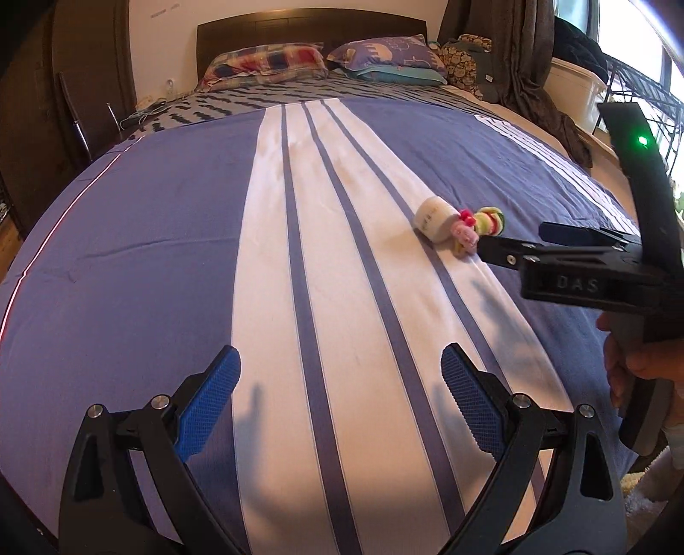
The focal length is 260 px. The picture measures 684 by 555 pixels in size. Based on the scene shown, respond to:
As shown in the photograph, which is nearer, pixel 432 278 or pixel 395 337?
pixel 395 337

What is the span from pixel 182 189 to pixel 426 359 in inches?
12.93

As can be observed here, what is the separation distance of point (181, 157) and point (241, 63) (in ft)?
3.394

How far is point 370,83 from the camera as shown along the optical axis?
971mm

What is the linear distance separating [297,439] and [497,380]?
9.7 centimetres

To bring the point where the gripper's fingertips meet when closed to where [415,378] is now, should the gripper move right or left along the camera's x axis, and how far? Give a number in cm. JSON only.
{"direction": "right", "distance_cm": 4.1}

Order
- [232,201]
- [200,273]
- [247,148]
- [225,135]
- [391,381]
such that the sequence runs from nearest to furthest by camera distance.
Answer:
[391,381] < [200,273] < [232,201] < [247,148] < [225,135]

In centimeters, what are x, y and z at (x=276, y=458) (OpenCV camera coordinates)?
(-3.3, 9.1, 10.5)

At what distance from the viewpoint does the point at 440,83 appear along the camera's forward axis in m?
1.129

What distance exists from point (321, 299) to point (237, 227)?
11.4 centimetres

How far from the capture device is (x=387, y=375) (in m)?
0.138

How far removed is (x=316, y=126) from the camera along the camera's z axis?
43.4 cm

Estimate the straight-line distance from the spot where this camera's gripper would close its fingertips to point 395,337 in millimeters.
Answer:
40

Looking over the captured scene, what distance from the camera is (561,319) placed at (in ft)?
0.512

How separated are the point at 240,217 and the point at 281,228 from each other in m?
0.049

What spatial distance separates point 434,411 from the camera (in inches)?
4.82

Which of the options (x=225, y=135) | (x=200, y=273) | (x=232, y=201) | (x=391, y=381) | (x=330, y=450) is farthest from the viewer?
(x=225, y=135)

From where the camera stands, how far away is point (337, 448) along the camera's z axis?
11.0 centimetres

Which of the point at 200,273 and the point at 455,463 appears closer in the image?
the point at 455,463

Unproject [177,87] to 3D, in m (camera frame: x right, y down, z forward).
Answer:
(-1.090, -1.241, 1.134)

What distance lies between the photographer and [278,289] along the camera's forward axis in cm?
17.8

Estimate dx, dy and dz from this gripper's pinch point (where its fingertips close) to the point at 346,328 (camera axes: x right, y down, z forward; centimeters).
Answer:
(0.2, -0.3, 2.8)

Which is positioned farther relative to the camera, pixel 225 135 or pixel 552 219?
pixel 225 135

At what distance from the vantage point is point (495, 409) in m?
0.063

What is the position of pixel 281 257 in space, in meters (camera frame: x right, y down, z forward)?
(-0.047, -0.014, 0.199)

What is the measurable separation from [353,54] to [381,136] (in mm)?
1107

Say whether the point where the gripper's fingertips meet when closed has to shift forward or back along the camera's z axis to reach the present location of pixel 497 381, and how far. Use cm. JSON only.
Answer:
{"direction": "back", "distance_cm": 5.4}
